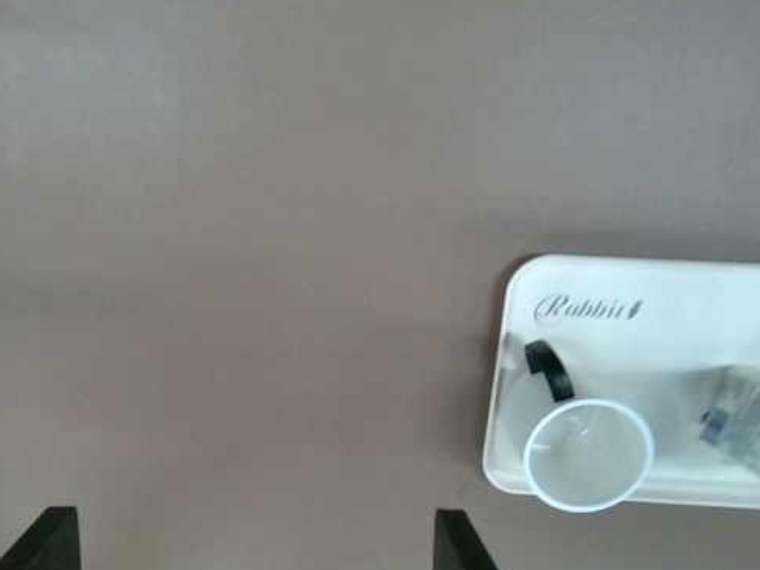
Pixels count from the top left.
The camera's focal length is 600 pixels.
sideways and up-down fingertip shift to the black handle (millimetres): right: 199, up: 1
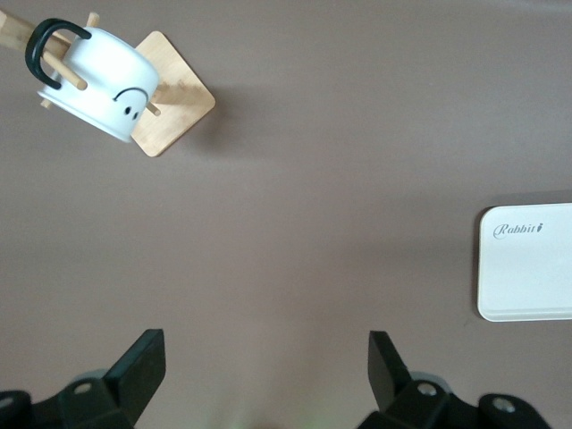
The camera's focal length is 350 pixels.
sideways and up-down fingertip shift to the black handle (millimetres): left: 204, up: 218
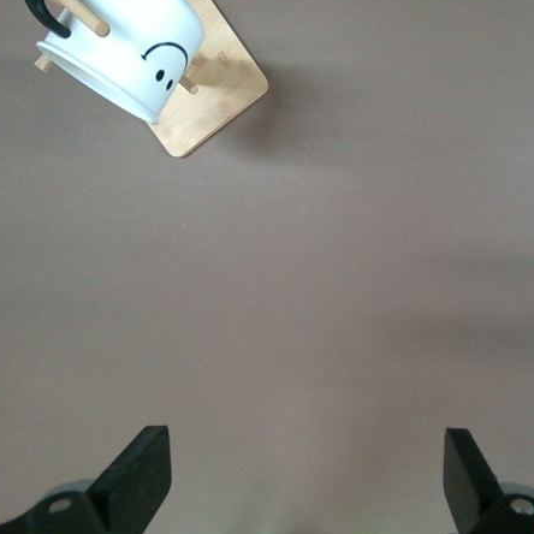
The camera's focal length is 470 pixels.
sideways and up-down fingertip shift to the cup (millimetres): left: 131, up: 194
